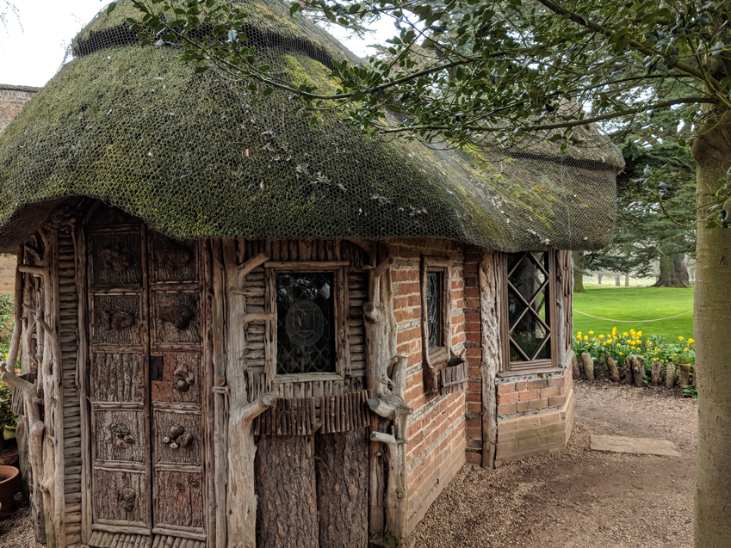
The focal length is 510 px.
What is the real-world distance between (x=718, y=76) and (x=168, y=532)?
4.88 m

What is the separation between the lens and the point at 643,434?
722cm

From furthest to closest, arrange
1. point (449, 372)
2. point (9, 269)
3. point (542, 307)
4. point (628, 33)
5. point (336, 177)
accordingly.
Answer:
point (9, 269), point (542, 307), point (449, 372), point (336, 177), point (628, 33)

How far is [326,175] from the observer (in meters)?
3.55

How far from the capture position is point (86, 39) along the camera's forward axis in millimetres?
4507

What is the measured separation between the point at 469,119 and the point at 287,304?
2.06m

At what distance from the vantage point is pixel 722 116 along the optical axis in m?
2.41

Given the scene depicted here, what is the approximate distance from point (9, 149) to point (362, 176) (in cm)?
281

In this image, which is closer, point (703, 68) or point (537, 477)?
point (703, 68)

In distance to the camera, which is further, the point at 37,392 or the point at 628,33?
the point at 37,392

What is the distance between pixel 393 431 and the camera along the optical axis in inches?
161

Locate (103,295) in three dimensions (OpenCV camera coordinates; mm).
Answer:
(-2192, 181, 4212)

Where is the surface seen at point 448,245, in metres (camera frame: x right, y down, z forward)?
(0.89, -0.31, 5.52)

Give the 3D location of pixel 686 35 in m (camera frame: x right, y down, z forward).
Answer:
(1.15, -0.85, 1.86)

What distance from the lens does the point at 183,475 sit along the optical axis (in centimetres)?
404

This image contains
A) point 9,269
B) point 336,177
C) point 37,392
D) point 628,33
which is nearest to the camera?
point 628,33

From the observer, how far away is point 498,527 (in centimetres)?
471

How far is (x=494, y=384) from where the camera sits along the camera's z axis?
6145mm

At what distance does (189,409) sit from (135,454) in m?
0.67

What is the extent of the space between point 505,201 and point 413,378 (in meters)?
2.52

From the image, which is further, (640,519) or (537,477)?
(537,477)

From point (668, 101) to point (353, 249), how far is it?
2.28 metres

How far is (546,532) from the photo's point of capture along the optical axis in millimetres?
4628
